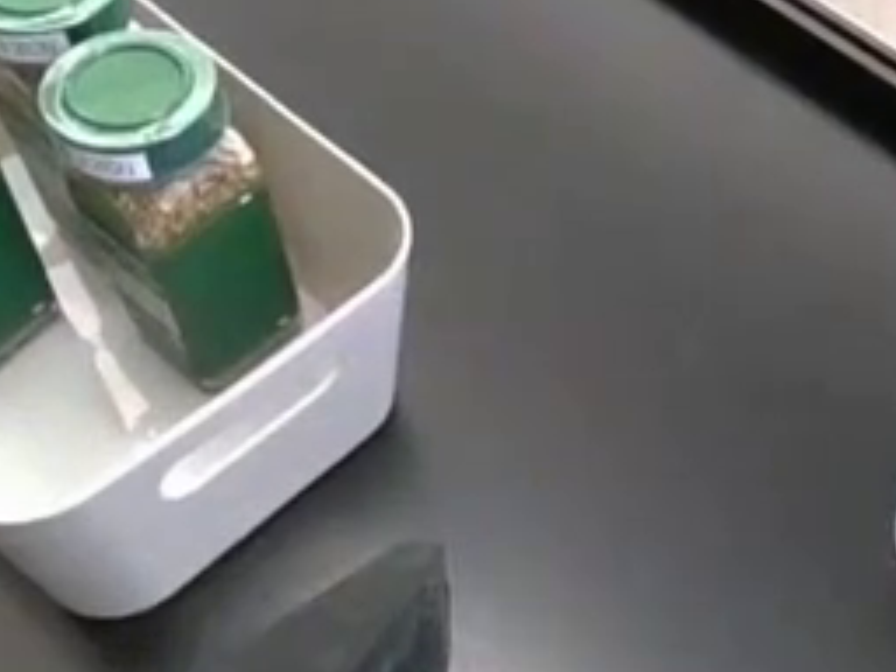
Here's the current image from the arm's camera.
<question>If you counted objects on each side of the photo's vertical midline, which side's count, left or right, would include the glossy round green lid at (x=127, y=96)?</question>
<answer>left</answer>
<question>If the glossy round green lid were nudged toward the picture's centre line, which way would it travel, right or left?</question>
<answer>right</answer>
